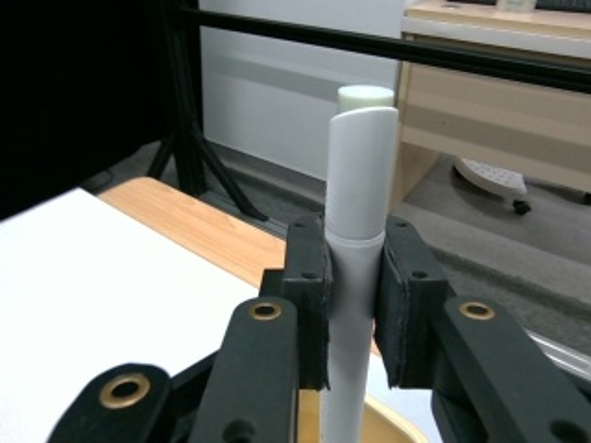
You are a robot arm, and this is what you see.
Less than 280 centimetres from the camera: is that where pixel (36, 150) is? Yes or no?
yes
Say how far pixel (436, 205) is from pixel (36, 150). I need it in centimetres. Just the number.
146
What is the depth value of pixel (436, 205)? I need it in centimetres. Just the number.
166
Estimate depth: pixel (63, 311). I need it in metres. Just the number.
0.39
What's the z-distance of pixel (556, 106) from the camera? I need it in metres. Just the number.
1.07
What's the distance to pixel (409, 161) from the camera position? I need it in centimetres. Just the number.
155
